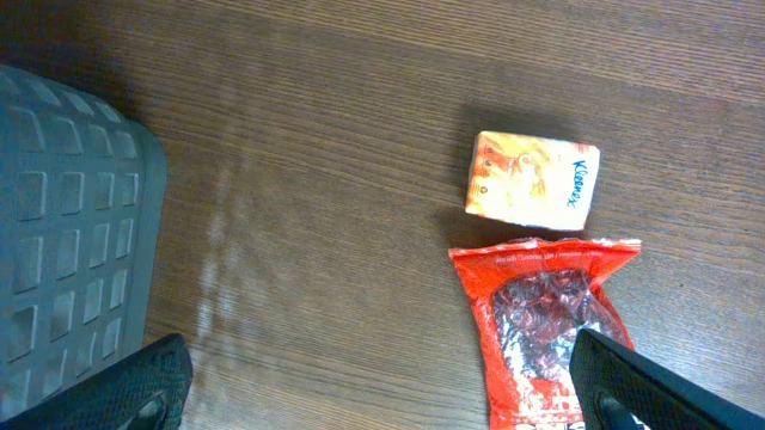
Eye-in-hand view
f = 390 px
Q1. If the gripper were to line up with the red snack bag @ x=532, y=280, would it shift left or right?
A1. right

Q2. What is the depth gap between the gripper fingertips and the red snack bag @ x=532, y=280, along the approach direction only?
A2. roughly 13.1 centimetres

